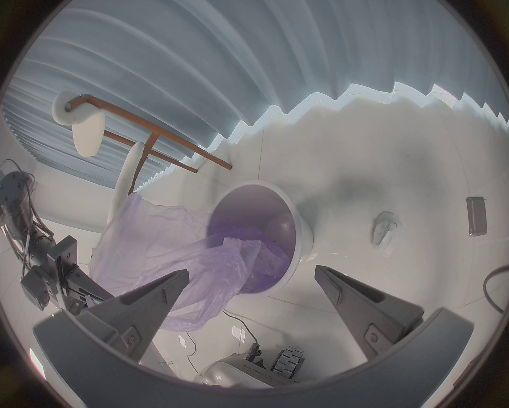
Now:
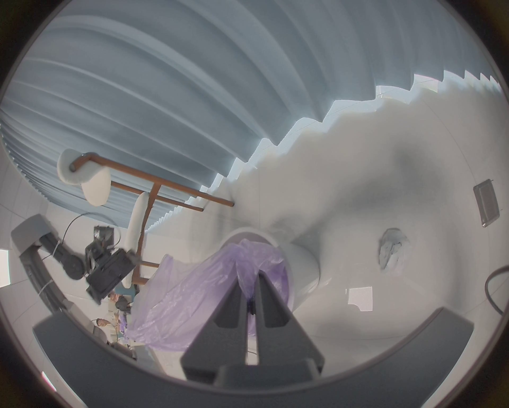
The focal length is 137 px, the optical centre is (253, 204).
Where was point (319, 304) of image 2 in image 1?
[308, 274]
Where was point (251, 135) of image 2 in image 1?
[261, 99]
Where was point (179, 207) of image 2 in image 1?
[171, 167]
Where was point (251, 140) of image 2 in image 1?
[260, 104]
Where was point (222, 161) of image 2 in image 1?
[226, 121]
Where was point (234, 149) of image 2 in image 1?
[241, 110]
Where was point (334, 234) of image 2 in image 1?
[331, 207]
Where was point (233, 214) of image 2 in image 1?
[228, 179]
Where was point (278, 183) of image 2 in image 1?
[281, 151]
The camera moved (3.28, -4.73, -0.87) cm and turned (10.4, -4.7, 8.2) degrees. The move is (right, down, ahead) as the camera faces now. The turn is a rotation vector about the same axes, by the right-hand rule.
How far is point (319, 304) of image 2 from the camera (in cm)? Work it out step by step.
Match in image 1: (308, 274)
Lens distortion: too large to triangulate
Depth ≈ 32.6 cm
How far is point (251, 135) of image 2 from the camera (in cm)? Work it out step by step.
Match in image 1: (261, 99)
Lens distortion: too large to triangulate
Depth ≈ 63.8 cm
